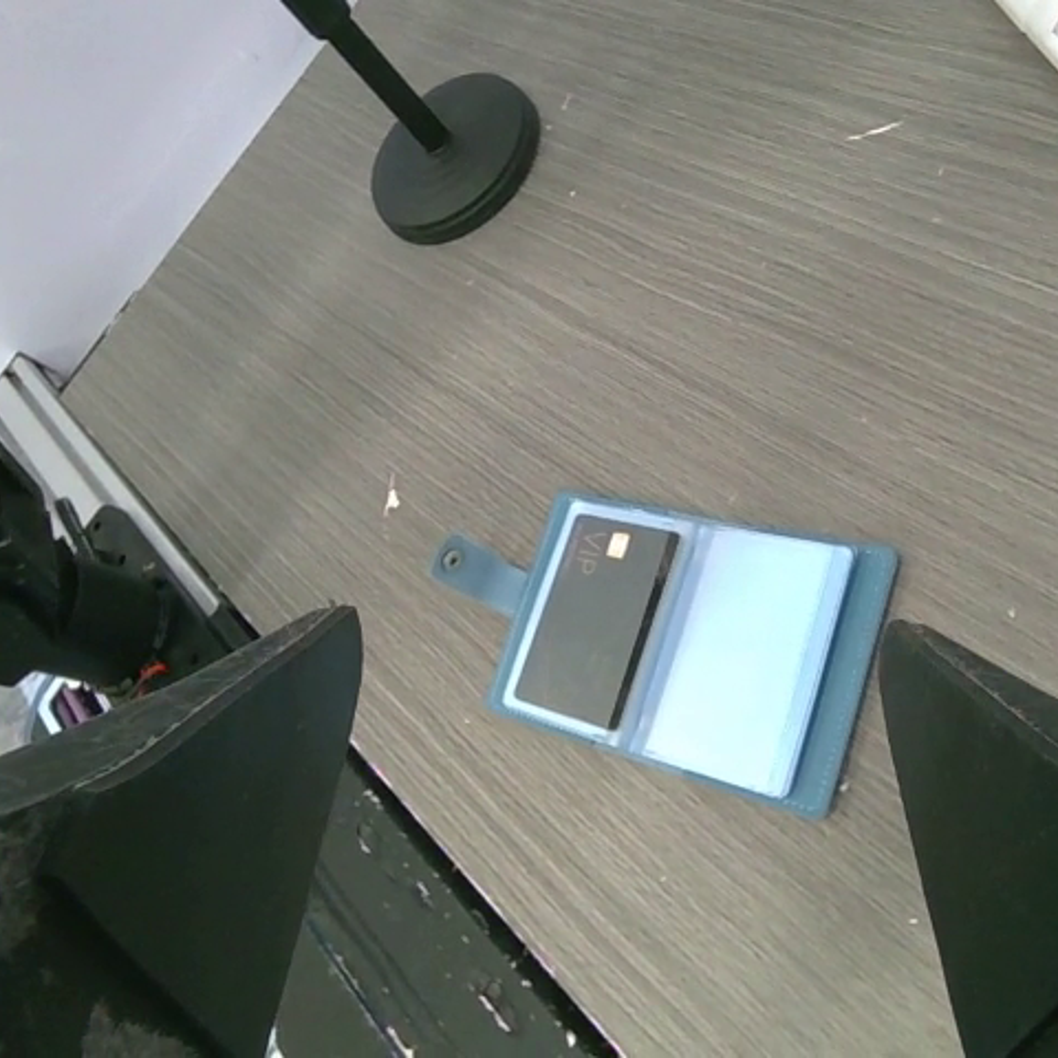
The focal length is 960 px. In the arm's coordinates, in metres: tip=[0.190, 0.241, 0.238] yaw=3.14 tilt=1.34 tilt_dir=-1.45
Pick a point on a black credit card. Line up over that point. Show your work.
Black credit card: pixel (580, 660)
Where the gripper would land: (902, 822)
Error right in the picture ≈ -0.122 m
Error up in the picture ≈ 0.070 m
Picture right, in the arm's axes = (cos(yaw), sin(yaw)) = (cos(3.14), sin(3.14)) = (-1.000, 0.002)
Picture up, in the arm's axes = (-sin(yaw), cos(yaw)) = (-0.002, -1.000)
Move = error right × picture right + error up × picture up = -0.122 × (-1.000, 0.002) + 0.070 × (-0.002, -1.000) = (0.122, -0.070) m
New position = tip + move = (0.190, 0.241) + (0.122, -0.070) = (0.312, 0.171) m
Length of the move = √(0.122² + (-0.070)²) = 0.141 m
Lined up already (within 0.02 m)? 0.141 ≥ 0.02, so no
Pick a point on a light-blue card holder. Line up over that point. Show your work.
Light-blue card holder: pixel (743, 704)
Where the gripper would land: (902, 822)
Error right in the picture ≈ -0.051 m
Error up in the picture ≈ 0.043 m
Picture right, in the arm's axes = (cos(yaw), sin(yaw)) = (cos(3.14), sin(3.14)) = (-1.000, 0.002)
Picture up, in the arm's axes = (-sin(yaw), cos(yaw)) = (-0.002, -1.000)
Move = error right × picture right + error up × picture up = -0.051 × (-1.000, 0.002) + 0.043 × (-0.002, -1.000) = (0.051, -0.043) m
New position = tip + move = (0.190, 0.241) + (0.051, -0.043) = (0.241, 0.198) m
Length of the move = √(0.051² + (-0.043)²) = 0.067 m
Lined up already (within 0.02 m)? 0.067 ≥ 0.02, so no
